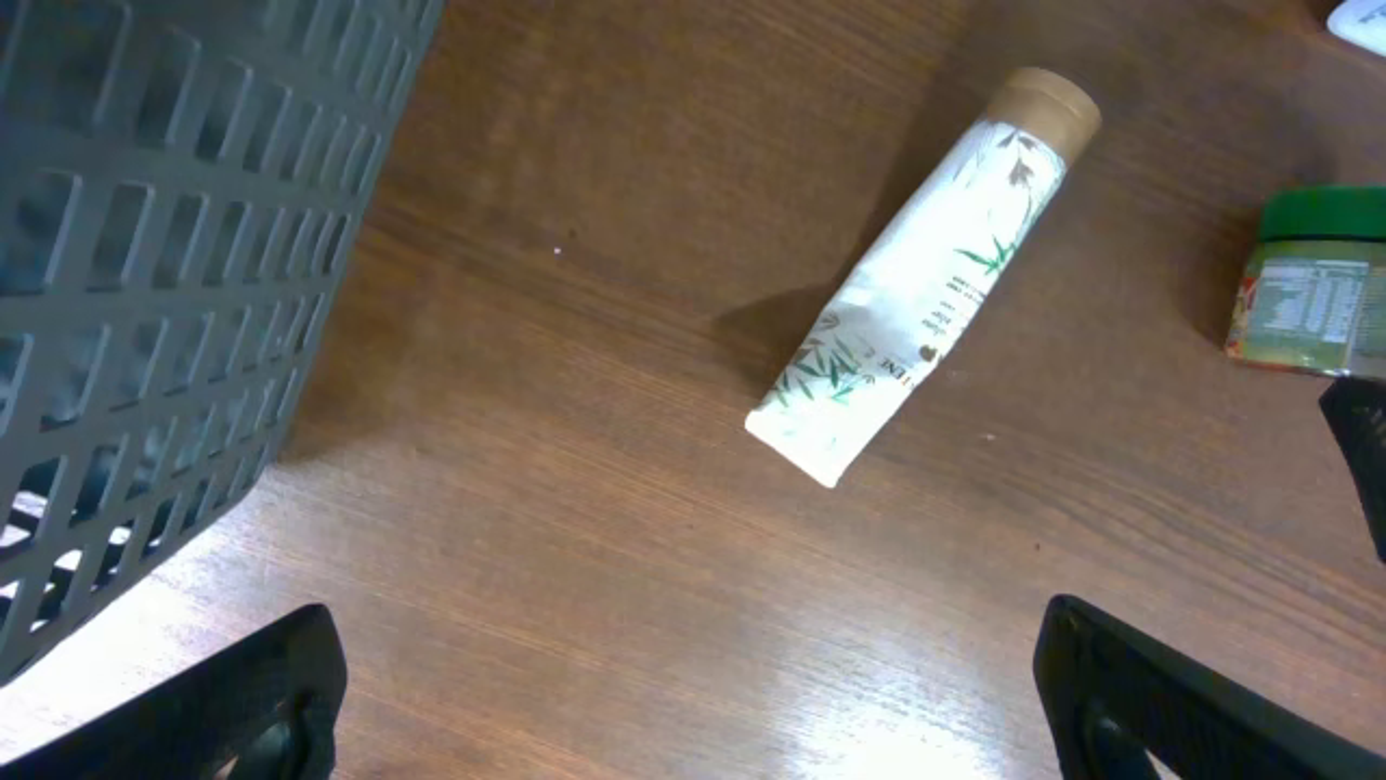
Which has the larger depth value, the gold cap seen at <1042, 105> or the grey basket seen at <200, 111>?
The gold cap
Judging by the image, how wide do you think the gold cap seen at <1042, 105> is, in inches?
About 1.1 inches
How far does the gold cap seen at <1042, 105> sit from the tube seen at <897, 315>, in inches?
About 4.3 inches
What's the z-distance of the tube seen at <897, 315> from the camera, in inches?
About 13.3 inches
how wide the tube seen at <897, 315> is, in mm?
About 58 millimetres
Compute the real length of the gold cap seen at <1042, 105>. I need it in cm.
About 4.4 centimetres
